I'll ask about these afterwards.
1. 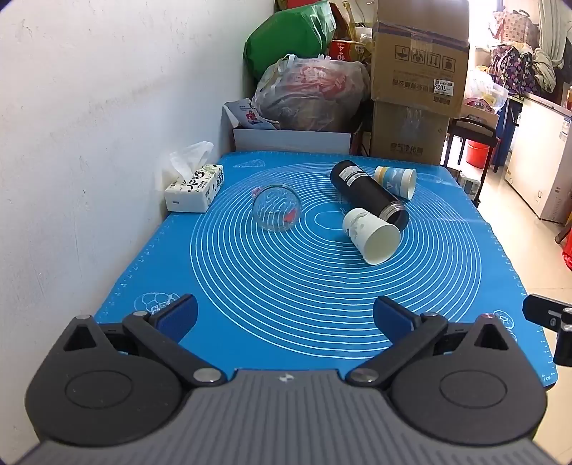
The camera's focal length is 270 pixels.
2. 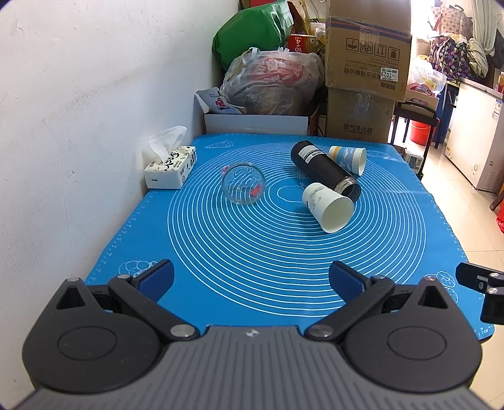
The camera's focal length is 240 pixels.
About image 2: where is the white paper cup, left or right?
right

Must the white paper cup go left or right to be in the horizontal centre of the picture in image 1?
left

